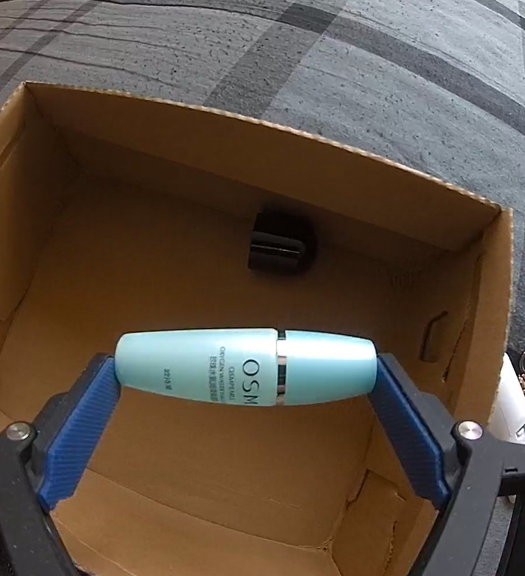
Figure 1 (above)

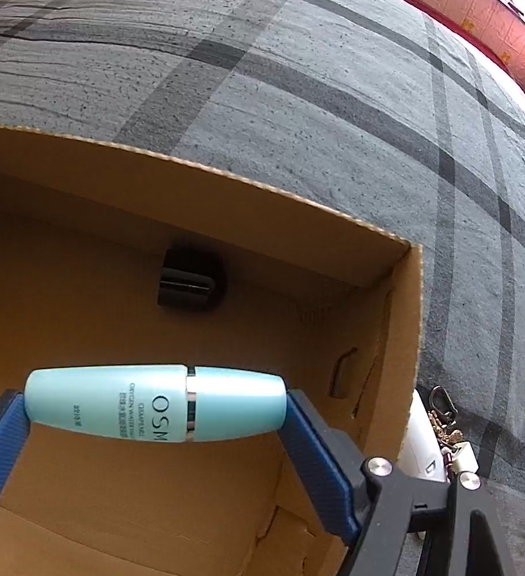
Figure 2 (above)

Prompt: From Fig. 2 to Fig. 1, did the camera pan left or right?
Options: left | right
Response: left

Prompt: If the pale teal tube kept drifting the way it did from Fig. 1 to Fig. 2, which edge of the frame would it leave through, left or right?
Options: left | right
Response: left

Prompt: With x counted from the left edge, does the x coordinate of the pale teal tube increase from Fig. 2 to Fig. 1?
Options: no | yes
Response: yes

